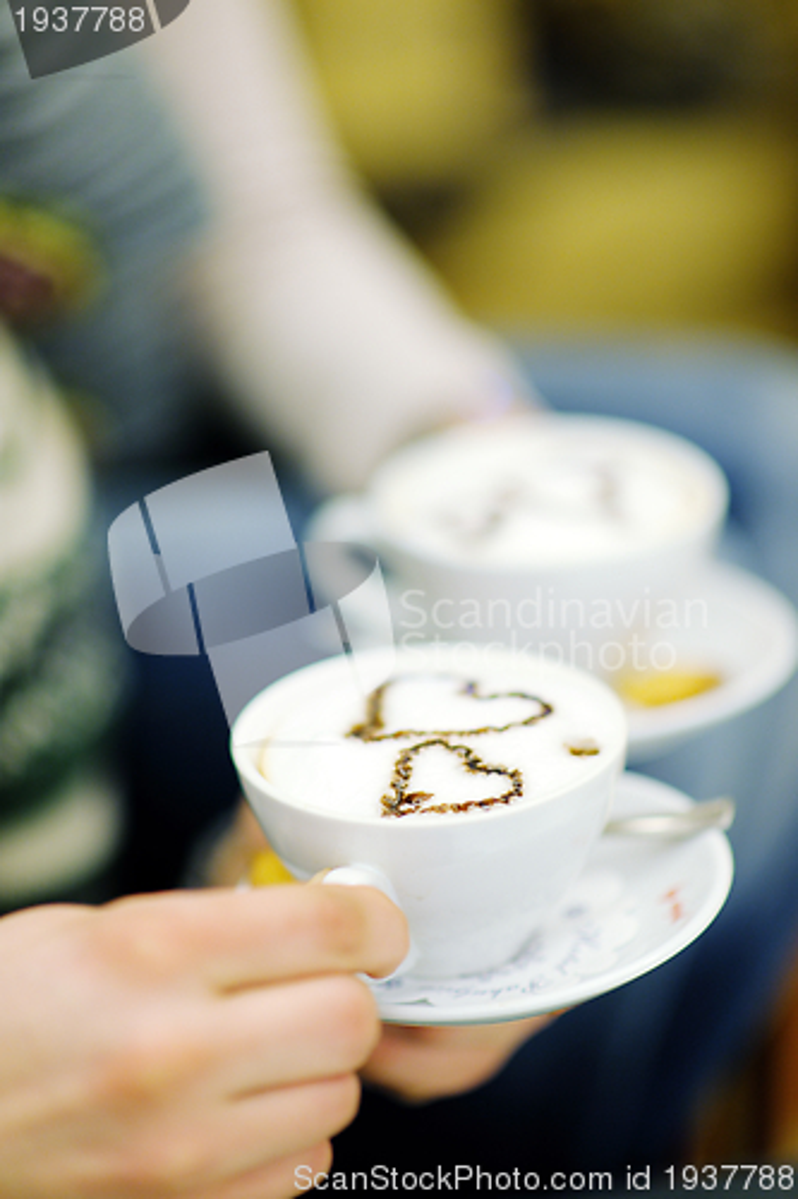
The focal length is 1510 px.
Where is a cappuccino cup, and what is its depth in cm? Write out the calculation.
Pixel: (537, 528)
Edges: (317, 538), (724, 509)
Span in the image = sqrt((724 - 317)^2 + (538 - 509)^2) = 408 px
Actual span: about 13.9 cm
Depth = focal length * actual span / span in the image = 1510 * 13.9 / 408 = 51.4 cm
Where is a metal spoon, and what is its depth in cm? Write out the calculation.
Pixel: (674, 821)
Edges: (605, 830), (732, 811)
Span in the image = sqrt((732 - 605)^2 + (830 - 811)^2) = 128 px
Actual span: about 3.3 cm
Depth = focal length * actual span / span in the image = 1510 * 3.3 / 128 = 38.9 cm
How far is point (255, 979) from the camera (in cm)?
30.7
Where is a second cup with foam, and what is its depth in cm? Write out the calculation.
Pixel: (439, 785)
Edges: (233, 742), (602, 823)
Span in the image = sqrt((602 - 233)^2 + (823 - 742)^2) = 378 px
Actual span: about 8.7 cm
Depth = focal length * actual span / span in the image = 1510 * 8.7 / 378 = 34.8 cm
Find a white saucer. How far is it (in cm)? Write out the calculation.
Pixel: (593, 929)
Edges: (387, 1020), (727, 842)
Span in the image = sqrt((727 - 387)^2 + (1020 - 842)^2) = 384 px
Actual span: about 9.4 cm
Depth = focal length * actual span / span in the image = 1510 * 9.4 / 384 = 37.0 cm
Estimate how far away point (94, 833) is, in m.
0.584
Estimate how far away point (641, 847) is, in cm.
39.9
